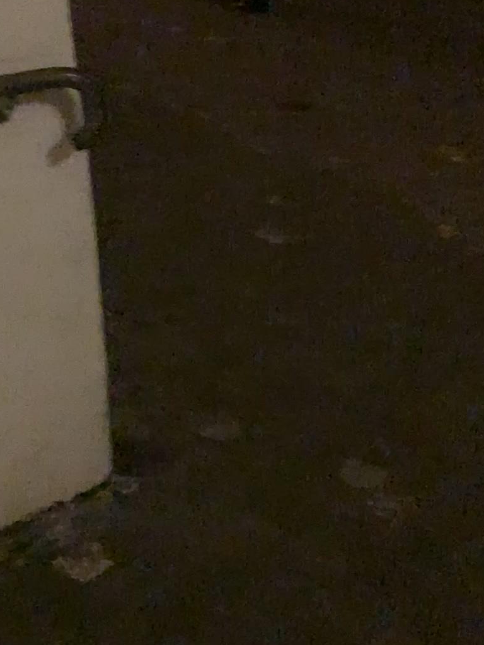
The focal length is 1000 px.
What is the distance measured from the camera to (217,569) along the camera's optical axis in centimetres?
186

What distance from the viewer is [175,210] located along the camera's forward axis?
3418 millimetres

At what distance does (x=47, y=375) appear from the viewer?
1888 mm

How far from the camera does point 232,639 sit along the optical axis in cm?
171

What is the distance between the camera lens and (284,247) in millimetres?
3148

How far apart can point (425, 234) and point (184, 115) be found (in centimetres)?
159

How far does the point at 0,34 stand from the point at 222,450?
1.01 metres

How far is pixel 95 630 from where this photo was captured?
1.73m

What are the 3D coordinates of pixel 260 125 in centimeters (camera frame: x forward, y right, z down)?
(434, 8, -86)

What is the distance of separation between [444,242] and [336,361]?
2.90 ft

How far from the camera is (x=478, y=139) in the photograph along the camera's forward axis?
4188 mm

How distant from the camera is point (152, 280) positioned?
9.52 feet

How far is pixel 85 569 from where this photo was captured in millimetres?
1862

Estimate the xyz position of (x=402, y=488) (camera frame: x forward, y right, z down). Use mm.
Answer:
(2057, 322, 335)

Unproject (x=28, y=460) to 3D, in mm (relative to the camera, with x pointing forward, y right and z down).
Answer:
(1943, -415, 269)
